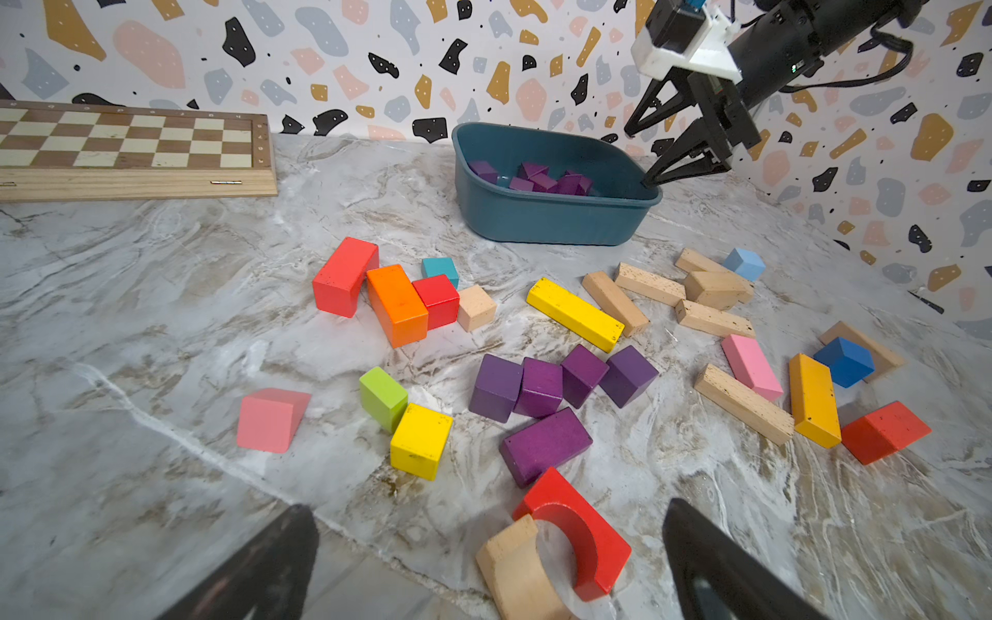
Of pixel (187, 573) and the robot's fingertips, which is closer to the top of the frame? The robot's fingertips
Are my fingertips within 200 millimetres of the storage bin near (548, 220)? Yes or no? No
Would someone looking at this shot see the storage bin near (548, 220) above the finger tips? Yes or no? Yes
